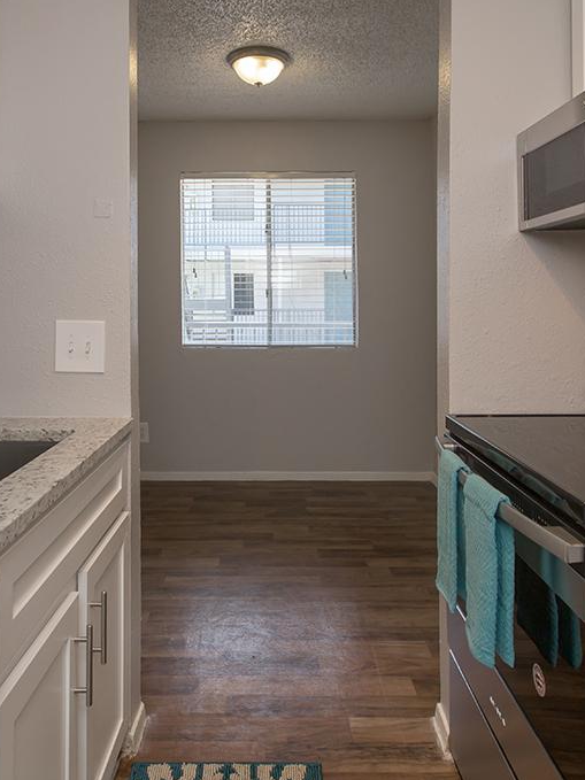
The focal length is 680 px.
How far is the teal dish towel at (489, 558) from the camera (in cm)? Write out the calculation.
Opposite edges: (484, 479), (490, 667)
True span ≈ 36.3 cm
Span in pixels = √((490 - 484)² + (667 - 479)²) = 188 px
Distance = focal length · true span / span in pixels = 680 · 36.3 / 188 = 131.3 cm
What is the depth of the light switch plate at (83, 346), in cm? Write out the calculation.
Opposite edges: (79, 319), (79, 373)
True span ≈ 14.7 cm
Span in pixels = 373 - 319 = 54 px
Distance = focal length · true span / span in pixels = 680 · 14.7 / 54 = 185.1 cm
